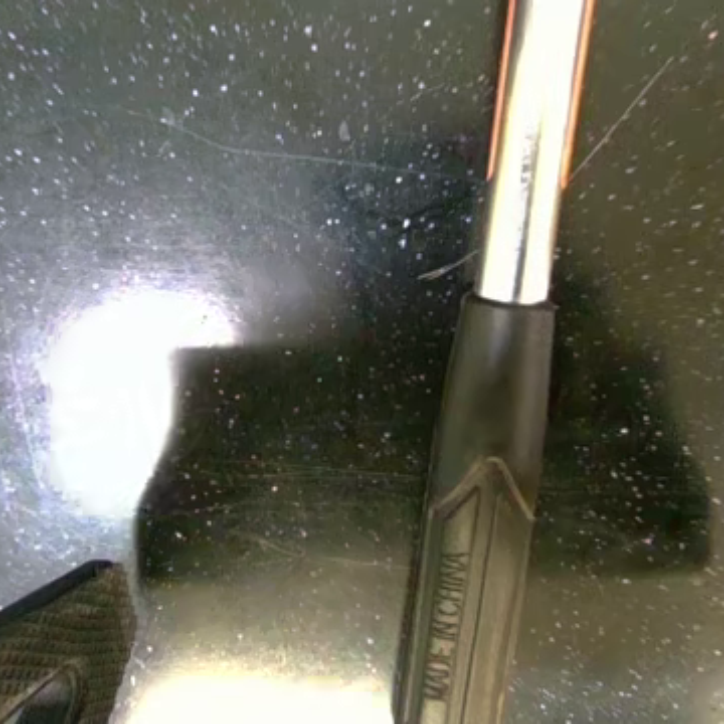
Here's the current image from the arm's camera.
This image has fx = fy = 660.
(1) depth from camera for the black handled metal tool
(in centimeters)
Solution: about 9.1 centimeters
